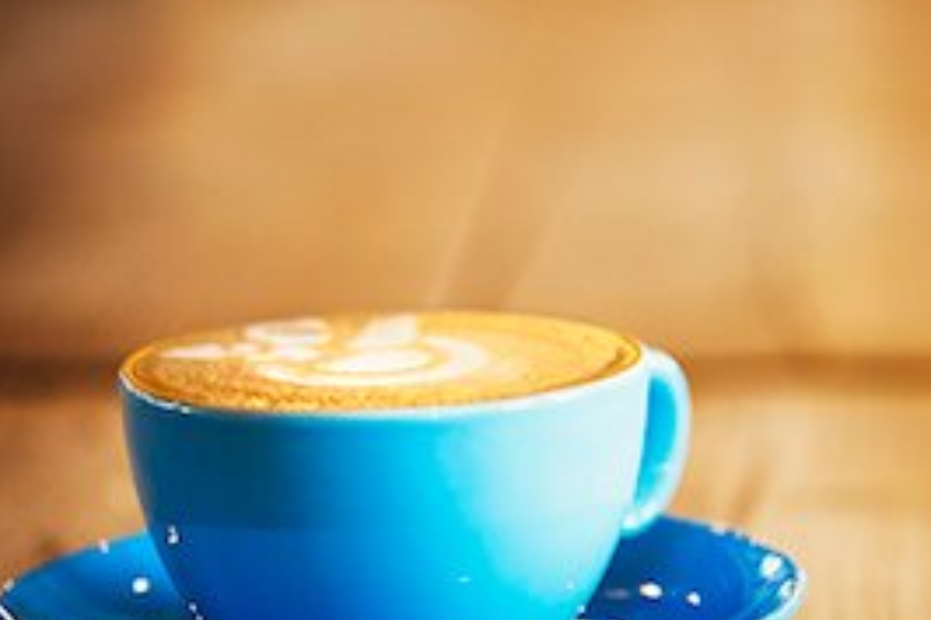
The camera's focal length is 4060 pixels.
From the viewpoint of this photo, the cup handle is 79.6 cm away.
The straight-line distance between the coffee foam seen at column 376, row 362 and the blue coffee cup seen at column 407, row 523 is 4.3 cm.
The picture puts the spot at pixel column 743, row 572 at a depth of 79.2 cm.
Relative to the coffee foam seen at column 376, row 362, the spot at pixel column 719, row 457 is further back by 27.6 cm.
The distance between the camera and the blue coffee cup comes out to 71.6 cm.
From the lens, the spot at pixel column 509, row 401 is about 71.9 cm away.
